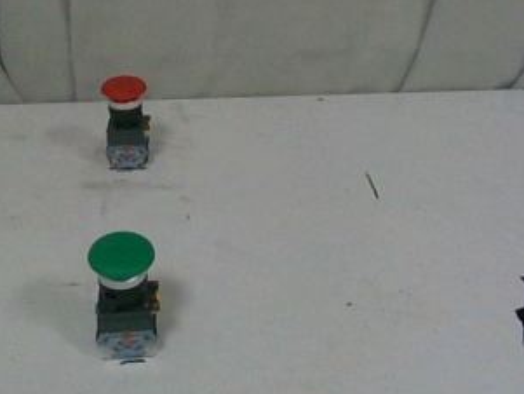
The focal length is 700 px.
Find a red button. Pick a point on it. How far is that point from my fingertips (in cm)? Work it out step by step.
Where the fingertips would meet: pixel (217, 296), depth ≈ 10.0 cm
Red button: pixel (120, 89), depth ≈ 58.0 cm
Ahead = object depth − fingertip depth = 58.0 − 10.0 = 48.0 cm
Right of the fingertips ≈ -4.3 cm
Down from the fingertips ≈ -6.5 cm
Straight-line distance = √(ahead² + right² + down²) = √(48.0² + (-4.3)² + (-6.5)²) = 48.6 cm
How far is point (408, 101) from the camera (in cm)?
70.5
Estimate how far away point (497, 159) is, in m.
0.610
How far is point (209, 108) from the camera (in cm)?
70.1
